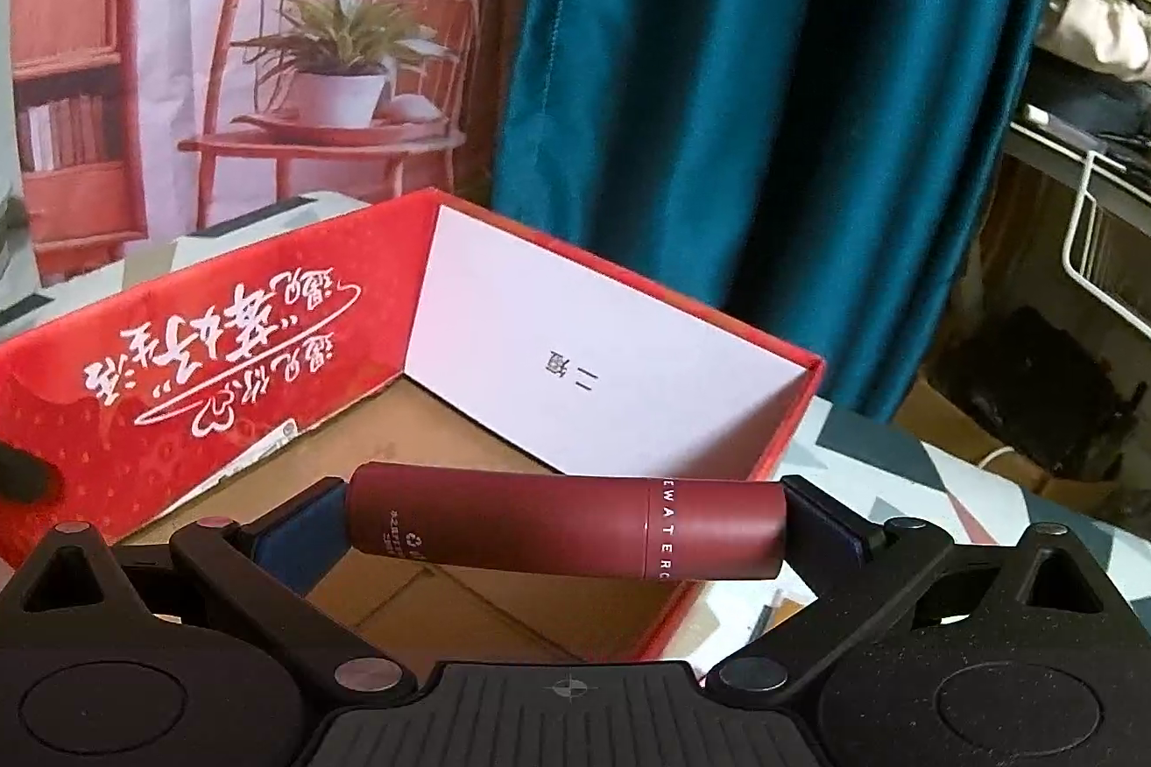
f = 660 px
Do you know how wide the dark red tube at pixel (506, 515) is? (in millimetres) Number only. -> 20
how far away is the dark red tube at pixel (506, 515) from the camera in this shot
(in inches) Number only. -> 4.8
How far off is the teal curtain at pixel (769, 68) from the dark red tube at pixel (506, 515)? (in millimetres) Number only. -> 419
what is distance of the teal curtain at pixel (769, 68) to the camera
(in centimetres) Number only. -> 43.5
